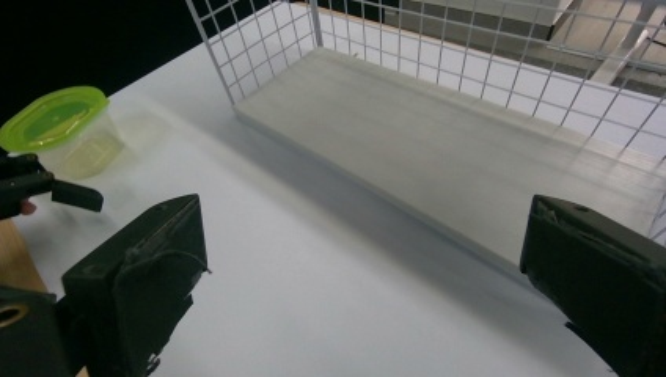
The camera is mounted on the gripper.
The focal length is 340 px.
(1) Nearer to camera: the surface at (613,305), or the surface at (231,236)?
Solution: the surface at (613,305)
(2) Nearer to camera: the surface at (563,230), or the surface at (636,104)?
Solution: the surface at (563,230)
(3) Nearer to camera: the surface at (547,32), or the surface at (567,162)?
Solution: the surface at (567,162)
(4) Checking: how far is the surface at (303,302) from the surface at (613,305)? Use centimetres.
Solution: 21.5 cm
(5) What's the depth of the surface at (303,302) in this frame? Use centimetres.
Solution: 25.6 cm
